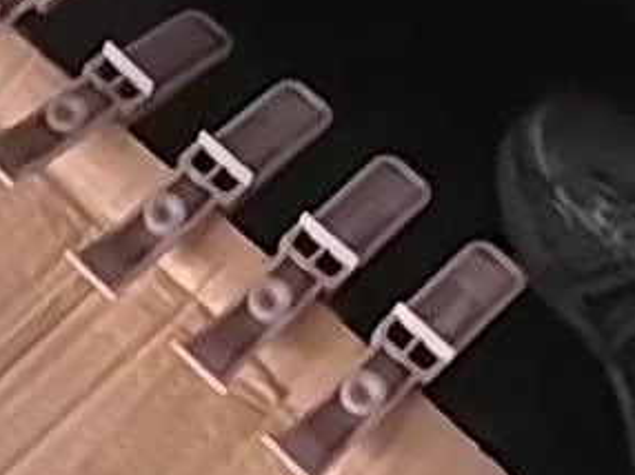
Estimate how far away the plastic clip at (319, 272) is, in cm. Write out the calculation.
Edges: (191, 367), (414, 169)
Real span ≈ 8.8 cm
Apparent span = √((414 - 191)² + (367 - 169)²) = 298 px
Focal length ≈ 1470 px
Depth = focal length × real span / apparent span = 1470 × 8.8 / 298 = 43.4 cm
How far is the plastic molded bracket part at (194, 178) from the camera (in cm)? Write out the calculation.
Edges: (80, 273), (317, 94)
Real span ≈ 9.0 cm
Apparent span = √((317 - 80)² + (273 - 94)²) = 297 px
Depth = focal length × real span / apparent span = 1470 × 9.0 / 297 = 44.5 cm
